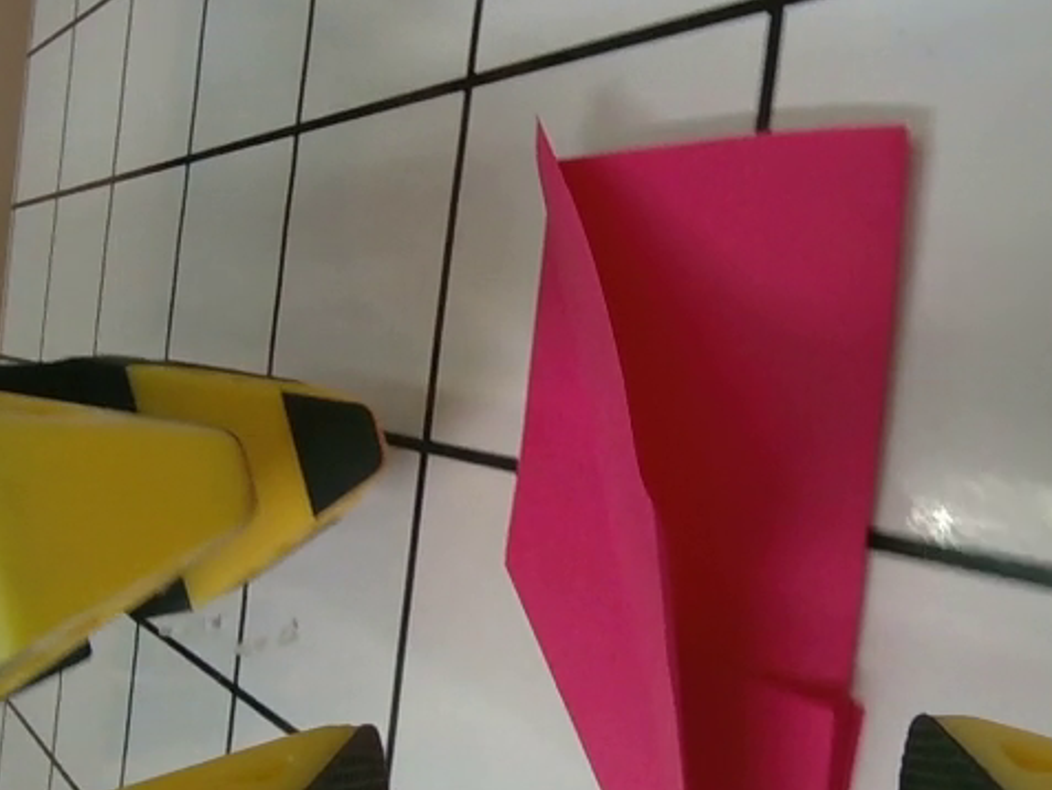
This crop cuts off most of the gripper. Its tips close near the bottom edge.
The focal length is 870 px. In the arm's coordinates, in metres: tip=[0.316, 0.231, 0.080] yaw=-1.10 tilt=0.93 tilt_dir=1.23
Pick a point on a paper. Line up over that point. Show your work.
Paper: pixel (698, 493)
Where the gripper would land: (922, 699)
Offset right in the picture ≈ -0.042 m
Offset up in the picture ≈ 0.037 m
Picture right, in the arm's axes = (cos(yaw), sin(yaw)) = (cos(-1.10), sin(-1.10)) = (0.454, -0.891)
Picture up, in the arm's axes = (-sin(yaw), cos(yaw)) = (0.891, 0.454)
Move = offset right × picture right + offset up × picture up = -0.042 × (0.454, -0.891) + 0.037 × (0.891, 0.454) = (0.014, 0.054) m
New position = tip + move = (0.316, 0.231) + (0.014, 0.054) = (0.330, 0.285) m
Distance to move = √(0.014² + 0.054²) = 0.056 m
Lined up to begin with (within 0.02 m)? 0.056 ≥ 0.02, so no
